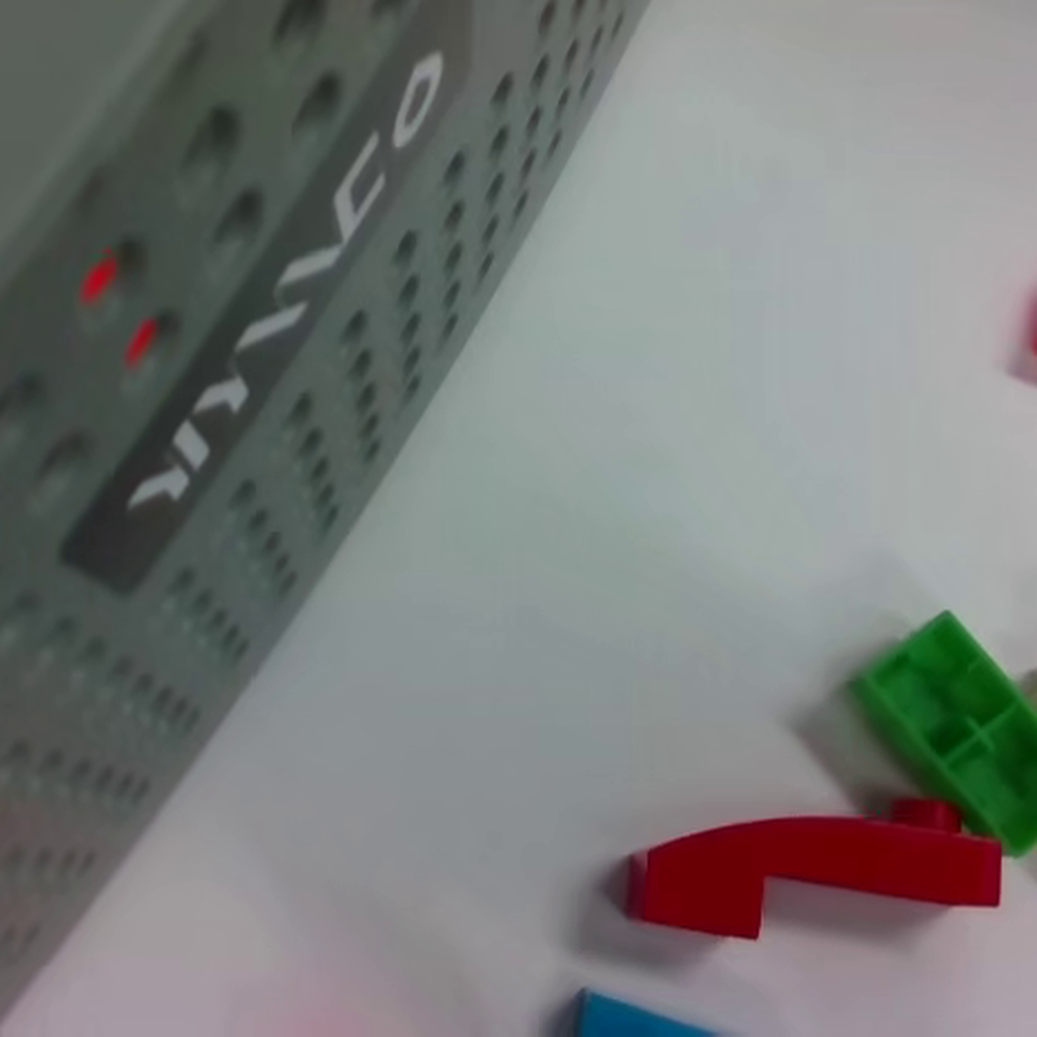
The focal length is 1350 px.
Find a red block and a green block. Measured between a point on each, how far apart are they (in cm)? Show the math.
Red block: pixel (699, 882), depth ≈ 18.6 cm
Green block: pixel (937, 697), depth ≈ 19.5 cm
Offset in the image plane ≈ 4.3 cm
Depth offset = 19.5 − 18.6 = 0.9 cm
Distance = √(offset in the image plane² + depth offset²) = √(4.3² + 0.9²) = 4.4 cm
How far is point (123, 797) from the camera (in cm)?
15.9
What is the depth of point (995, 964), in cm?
19.4
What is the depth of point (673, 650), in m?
0.206
